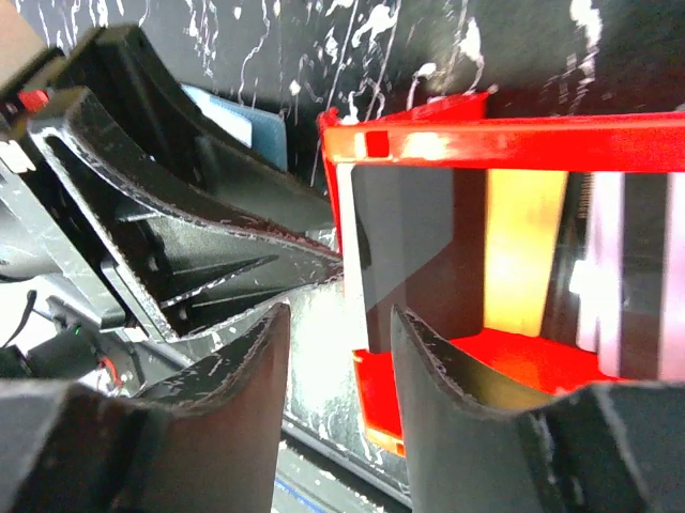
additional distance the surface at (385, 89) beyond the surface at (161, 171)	4.6 centimetres
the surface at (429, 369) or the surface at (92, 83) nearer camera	the surface at (429, 369)
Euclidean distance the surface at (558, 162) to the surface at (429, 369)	5.1 centimetres
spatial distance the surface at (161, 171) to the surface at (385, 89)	10.2 centimetres
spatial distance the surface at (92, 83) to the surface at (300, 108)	9.6 centimetres
